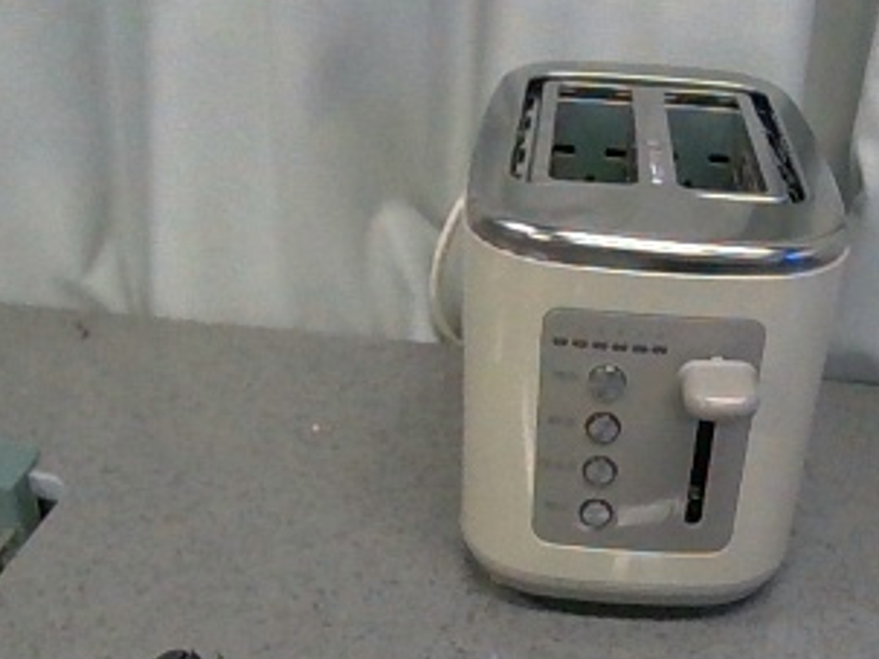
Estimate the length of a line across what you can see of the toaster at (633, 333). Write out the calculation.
True size ≈ 14.3 cm
Edges: (461, 325), (826, 344)
Size in the image = sqrt((826 - 461)^2 + (344 - 325)^2) = 365 px
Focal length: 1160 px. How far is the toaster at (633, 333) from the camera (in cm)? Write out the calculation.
Distance = focal length * true size / size in the image = 1160 * 14.3 / 365 = 45.4 cm
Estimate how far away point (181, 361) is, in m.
0.705
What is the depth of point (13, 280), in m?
0.749
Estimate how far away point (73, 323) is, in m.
0.743
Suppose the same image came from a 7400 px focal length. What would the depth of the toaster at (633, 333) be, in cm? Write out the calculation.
Distance = focal length * true size / size in the image = 7400 * 14.3 / 365 = 289.9 cm
